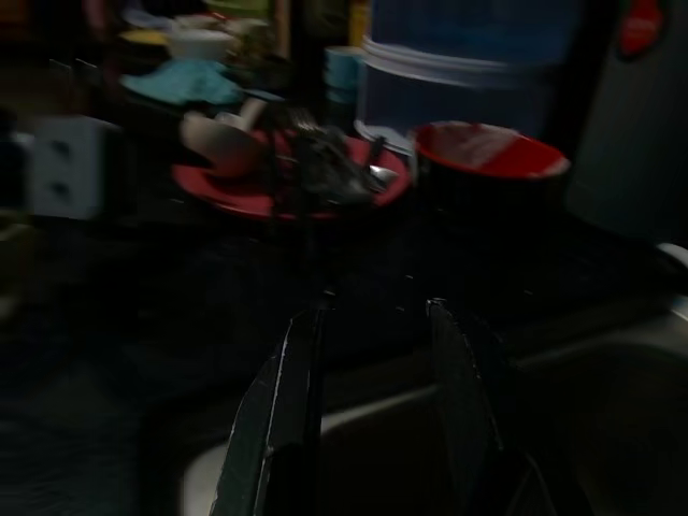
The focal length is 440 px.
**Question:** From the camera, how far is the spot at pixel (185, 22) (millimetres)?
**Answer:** 953 millimetres

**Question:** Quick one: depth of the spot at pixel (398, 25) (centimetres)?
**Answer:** 54.0 centimetres

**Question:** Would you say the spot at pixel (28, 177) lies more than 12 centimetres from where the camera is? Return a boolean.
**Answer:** true

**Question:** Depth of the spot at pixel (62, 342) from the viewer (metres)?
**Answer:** 0.234 metres

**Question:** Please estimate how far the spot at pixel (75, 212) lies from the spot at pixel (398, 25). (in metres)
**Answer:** 0.457 metres

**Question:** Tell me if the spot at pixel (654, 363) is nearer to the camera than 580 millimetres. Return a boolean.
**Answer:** true

